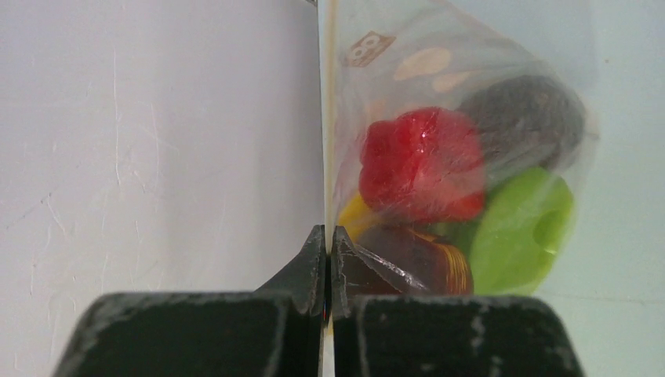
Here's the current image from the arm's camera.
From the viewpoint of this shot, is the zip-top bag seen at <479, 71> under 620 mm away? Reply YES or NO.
YES
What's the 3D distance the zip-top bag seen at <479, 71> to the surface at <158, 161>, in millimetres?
About 324 mm
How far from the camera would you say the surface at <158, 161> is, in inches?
About 14 in
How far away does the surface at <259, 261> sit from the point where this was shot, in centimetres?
About 43 cm
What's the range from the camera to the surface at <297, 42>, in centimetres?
About 48 cm
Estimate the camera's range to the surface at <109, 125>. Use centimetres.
About 32 cm
